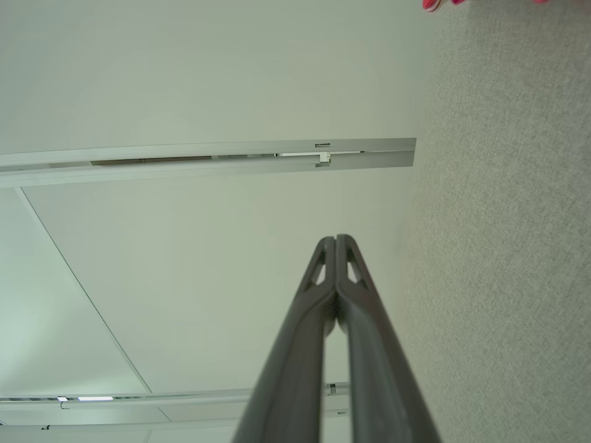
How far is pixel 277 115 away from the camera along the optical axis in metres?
0.68

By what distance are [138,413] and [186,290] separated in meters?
0.82

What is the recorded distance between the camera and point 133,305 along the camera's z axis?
1021 millimetres

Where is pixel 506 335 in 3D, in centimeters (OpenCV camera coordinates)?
(14.4, 7.8, 19.2)

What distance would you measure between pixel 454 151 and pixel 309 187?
530 mm

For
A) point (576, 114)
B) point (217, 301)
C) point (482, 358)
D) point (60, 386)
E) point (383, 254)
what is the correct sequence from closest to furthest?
1. point (576, 114)
2. point (482, 358)
3. point (383, 254)
4. point (217, 301)
5. point (60, 386)

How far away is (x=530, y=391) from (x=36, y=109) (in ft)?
3.15

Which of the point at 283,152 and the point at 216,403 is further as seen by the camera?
the point at 216,403

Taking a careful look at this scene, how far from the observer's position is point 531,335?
169 millimetres

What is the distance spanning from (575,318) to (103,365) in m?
1.46

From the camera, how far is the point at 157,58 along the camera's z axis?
2.070ft

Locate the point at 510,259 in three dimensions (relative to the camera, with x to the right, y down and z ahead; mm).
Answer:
(141, 25, 185)

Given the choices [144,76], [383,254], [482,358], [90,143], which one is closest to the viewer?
[482,358]

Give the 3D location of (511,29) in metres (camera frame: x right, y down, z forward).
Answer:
(0.135, -0.121, 0.172)

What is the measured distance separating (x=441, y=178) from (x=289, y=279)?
2.349 feet

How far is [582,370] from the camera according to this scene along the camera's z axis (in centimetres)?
13.5

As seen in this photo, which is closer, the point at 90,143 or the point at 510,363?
the point at 510,363

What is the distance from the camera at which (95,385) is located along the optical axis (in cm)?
128.1

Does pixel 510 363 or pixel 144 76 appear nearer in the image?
pixel 510 363

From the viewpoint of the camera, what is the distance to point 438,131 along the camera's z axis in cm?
29.0

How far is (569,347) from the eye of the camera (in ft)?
0.47

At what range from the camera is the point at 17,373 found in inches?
49.48

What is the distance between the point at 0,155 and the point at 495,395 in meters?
1.05
